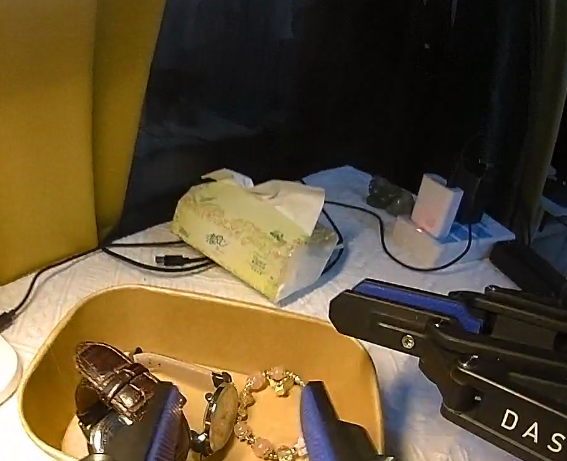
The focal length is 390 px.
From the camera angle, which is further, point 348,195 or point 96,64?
point 348,195

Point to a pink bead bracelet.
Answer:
(266,447)

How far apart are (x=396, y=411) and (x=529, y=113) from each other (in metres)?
0.862

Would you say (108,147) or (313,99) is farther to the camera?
(313,99)

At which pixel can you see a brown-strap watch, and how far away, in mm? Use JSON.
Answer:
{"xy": [113, 375], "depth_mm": 124}

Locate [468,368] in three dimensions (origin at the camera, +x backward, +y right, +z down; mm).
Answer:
(-95, 53, 37)

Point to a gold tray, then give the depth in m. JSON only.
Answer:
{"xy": [205, 303], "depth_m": 0.209}

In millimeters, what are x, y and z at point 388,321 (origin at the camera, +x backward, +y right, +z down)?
(-138, 40, 33)

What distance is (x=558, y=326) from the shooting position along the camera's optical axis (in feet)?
0.413

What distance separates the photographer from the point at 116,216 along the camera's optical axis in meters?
0.347

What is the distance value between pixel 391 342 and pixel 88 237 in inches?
11.12

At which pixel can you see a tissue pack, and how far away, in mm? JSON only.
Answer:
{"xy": [256, 238], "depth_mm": 285}

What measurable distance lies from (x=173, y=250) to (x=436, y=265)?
27.2 centimetres

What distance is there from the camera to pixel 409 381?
0.818 ft

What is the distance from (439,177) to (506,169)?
1.952ft

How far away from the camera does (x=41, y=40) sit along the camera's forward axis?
0.190 metres

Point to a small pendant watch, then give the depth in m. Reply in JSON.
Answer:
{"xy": [220, 419], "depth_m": 0.168}

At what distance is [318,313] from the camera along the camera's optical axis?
0.299 m

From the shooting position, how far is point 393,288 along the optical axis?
6.26 inches

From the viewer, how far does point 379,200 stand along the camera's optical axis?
502 mm

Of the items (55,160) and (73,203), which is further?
(73,203)

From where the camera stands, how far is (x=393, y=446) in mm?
199
